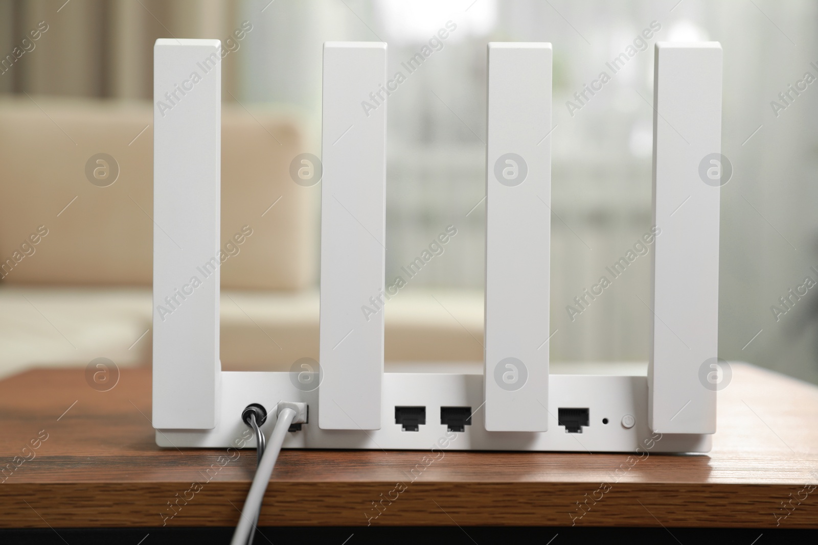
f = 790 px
Not the pixel distance, the real one: how far is the spot at [239, 424] from the white antenna seen at [684, 234]?
A. 74 centimetres
B. 38 centimetres
C. 20 centimetres
C
Estimate depth: the white antenna seen at [684, 234].
A. 17 centimetres
B. 31 centimetres
B
What depth would a depth sensor at the camera report for the white router seen at [509, 272]?
A. 31 centimetres
B. 22 centimetres
A
Looking at this photo, what's the depth of the spot at [509, 132]?
A. 32 centimetres
B. 15 centimetres
A
